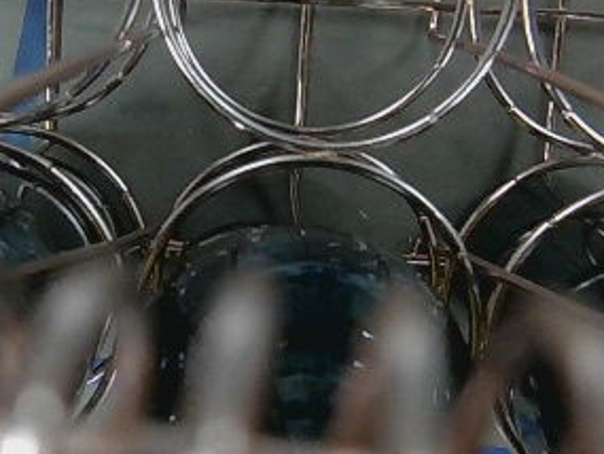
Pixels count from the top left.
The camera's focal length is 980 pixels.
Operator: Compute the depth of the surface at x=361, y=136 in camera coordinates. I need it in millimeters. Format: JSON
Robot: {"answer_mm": 344}
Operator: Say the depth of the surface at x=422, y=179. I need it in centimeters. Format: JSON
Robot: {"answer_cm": 34.7}
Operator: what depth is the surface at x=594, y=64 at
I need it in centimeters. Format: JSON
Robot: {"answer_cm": 34.4}
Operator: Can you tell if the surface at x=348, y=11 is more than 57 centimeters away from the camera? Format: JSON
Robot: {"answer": false}
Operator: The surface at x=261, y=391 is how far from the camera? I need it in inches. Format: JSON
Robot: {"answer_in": 6.1}
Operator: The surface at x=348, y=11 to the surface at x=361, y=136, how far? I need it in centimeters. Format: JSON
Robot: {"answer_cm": 4.3}
